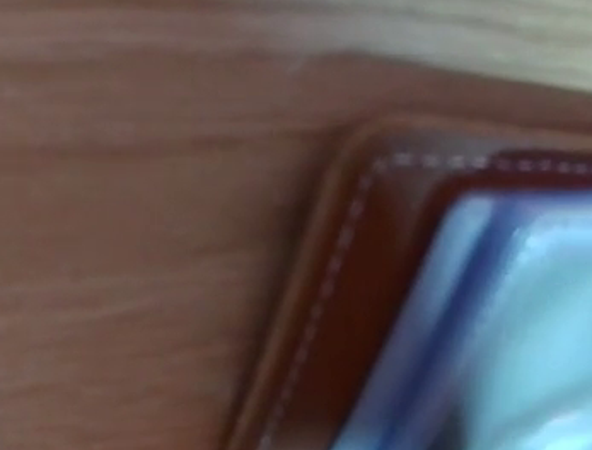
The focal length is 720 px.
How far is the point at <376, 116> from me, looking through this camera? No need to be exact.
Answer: 0.06 m
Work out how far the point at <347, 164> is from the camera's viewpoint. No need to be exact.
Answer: 0.07 m
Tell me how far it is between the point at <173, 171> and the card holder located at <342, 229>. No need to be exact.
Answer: 0.02 m
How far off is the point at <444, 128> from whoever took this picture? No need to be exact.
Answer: 0.07 m
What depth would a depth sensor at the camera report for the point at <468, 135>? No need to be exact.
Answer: 0.07 m
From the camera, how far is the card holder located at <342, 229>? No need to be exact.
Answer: 0.07 m
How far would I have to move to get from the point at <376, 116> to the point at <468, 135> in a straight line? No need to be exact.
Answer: 0.01 m
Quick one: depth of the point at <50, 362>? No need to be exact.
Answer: 0.07 m
